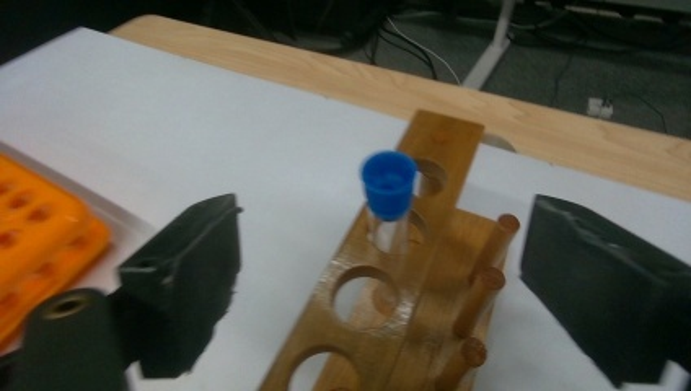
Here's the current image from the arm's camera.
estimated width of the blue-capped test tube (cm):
1.3
